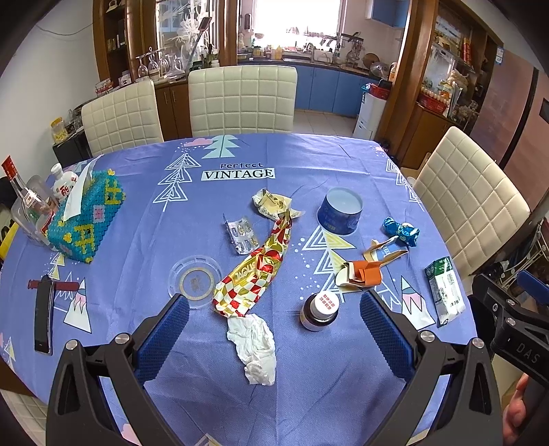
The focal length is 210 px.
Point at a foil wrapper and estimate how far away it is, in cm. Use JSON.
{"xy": [239, 291], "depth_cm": 28.8}
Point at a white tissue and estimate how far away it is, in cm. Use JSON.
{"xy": [250, 333], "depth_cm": 25.0}
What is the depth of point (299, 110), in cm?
276.9
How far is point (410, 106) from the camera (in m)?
1.299
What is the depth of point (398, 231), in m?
0.352
